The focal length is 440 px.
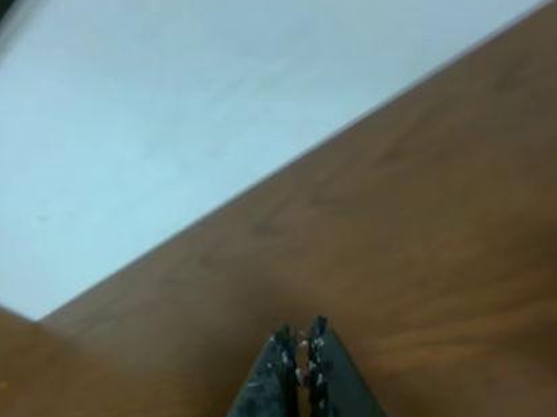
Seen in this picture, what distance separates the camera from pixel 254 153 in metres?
0.622

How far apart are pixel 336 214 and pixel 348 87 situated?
16.4 centimetres

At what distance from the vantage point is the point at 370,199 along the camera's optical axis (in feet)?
1.526

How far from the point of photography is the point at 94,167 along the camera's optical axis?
0.668 metres

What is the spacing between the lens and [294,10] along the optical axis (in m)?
0.479

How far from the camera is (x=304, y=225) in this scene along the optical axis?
0.519 m

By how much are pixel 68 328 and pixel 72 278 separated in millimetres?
99

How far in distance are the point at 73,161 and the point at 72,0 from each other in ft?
0.799

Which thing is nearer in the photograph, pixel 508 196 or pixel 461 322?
pixel 461 322

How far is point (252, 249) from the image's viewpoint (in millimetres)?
563

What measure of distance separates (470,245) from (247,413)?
32.6 cm

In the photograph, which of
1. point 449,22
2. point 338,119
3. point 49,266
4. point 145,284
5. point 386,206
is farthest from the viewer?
point 49,266

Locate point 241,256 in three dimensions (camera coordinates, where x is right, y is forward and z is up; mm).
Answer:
(-47, 570, -62)

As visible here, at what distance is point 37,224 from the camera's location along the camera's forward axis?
77.0 centimetres

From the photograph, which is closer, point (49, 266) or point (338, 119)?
point (338, 119)

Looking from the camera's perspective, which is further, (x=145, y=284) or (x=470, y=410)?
(x=145, y=284)

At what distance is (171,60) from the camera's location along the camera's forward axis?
1.757 ft

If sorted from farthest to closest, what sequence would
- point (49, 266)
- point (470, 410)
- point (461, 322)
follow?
point (49, 266), point (461, 322), point (470, 410)

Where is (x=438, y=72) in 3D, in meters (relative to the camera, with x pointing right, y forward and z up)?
(0.190, 0.515, 0.161)

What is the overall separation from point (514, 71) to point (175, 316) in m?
0.498

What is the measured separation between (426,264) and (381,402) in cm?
11.7

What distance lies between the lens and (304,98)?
0.554 meters

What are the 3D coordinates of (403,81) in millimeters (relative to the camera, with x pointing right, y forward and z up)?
(151, 527, 153)
